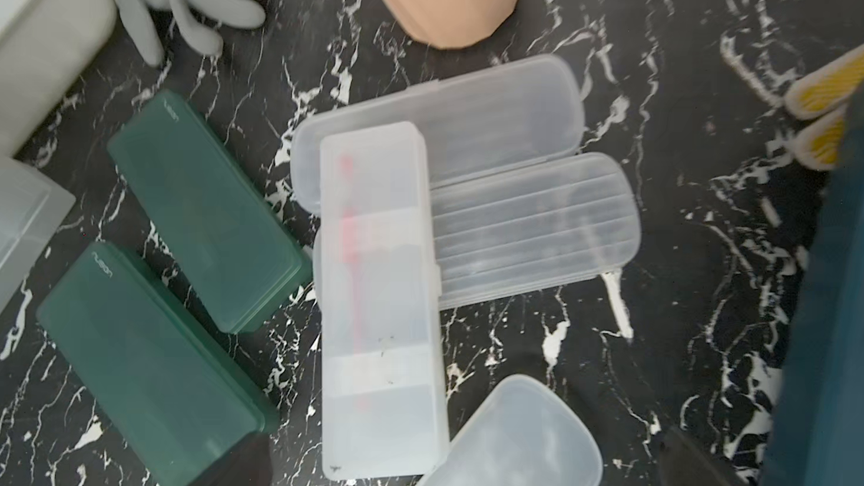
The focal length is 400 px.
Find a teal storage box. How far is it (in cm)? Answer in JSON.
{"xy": [243, 263], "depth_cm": 27.2}
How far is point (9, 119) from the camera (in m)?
0.334
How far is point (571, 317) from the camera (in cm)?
25.8
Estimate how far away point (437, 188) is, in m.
0.278
